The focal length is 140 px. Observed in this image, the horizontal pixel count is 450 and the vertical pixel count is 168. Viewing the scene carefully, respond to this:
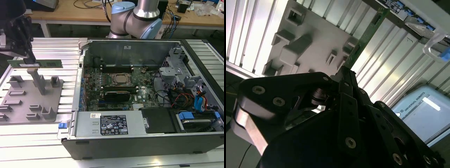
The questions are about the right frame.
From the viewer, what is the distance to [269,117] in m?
0.07

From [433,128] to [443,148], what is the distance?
6.172 feet

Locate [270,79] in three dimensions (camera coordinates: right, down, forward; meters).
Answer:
(-0.041, -0.002, 0.085)

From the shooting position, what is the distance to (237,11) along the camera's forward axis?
1.130 feet

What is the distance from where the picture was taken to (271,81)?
84 millimetres

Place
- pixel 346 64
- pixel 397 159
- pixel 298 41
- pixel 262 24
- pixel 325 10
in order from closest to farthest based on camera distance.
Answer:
pixel 397 159
pixel 346 64
pixel 298 41
pixel 325 10
pixel 262 24

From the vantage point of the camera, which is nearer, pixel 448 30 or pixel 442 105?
pixel 448 30

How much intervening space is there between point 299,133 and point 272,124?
1.7 cm

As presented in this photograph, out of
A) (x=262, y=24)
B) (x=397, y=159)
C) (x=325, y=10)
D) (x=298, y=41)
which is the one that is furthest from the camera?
(x=262, y=24)

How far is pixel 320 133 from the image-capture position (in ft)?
0.23

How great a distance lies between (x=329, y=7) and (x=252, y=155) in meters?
1.77

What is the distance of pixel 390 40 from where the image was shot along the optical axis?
363 millimetres

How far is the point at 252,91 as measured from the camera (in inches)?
2.82

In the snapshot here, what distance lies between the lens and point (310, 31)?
1.164 ft

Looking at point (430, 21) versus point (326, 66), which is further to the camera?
point (326, 66)

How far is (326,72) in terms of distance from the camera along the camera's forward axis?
0.41m

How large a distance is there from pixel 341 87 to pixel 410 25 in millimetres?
301

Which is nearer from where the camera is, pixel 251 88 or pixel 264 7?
pixel 251 88

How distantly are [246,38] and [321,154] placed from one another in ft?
1.40

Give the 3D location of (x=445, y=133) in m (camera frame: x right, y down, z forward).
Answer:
(0.386, 0.178, 0.490)

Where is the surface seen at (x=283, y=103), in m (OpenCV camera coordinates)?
(-0.029, 0.011, 0.074)

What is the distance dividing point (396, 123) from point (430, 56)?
0.639 feet

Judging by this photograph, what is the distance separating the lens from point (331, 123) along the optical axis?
81 millimetres
